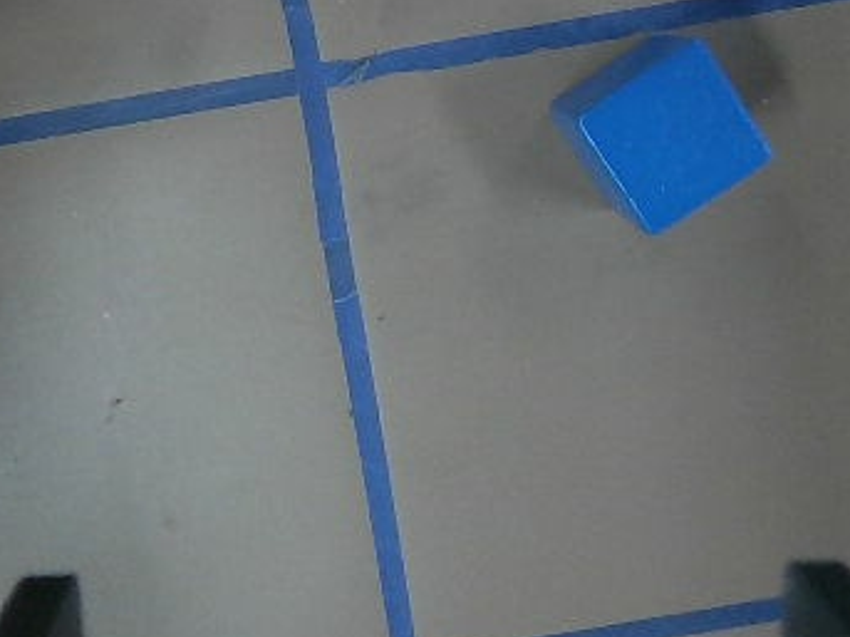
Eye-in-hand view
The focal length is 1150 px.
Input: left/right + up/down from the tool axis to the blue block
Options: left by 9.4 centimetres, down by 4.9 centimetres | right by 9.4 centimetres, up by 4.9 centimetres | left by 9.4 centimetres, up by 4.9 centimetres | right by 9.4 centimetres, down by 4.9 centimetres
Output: right by 9.4 centimetres, up by 4.9 centimetres
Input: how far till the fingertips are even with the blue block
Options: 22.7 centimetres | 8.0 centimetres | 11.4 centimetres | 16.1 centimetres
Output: 22.7 centimetres
